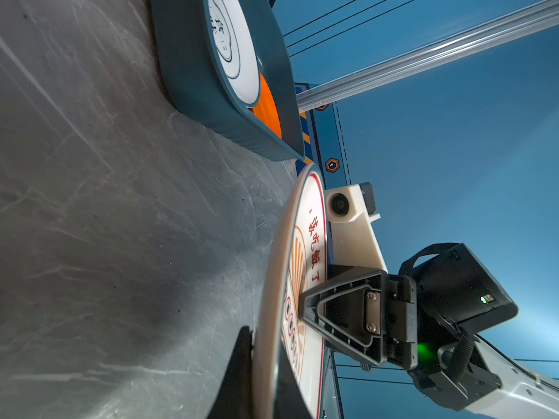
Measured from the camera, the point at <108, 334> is 140 millimeters away.
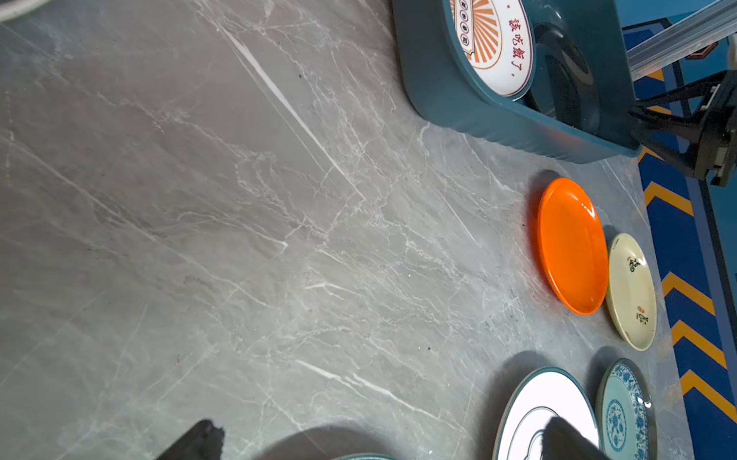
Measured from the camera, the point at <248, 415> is 181 millimeters away.
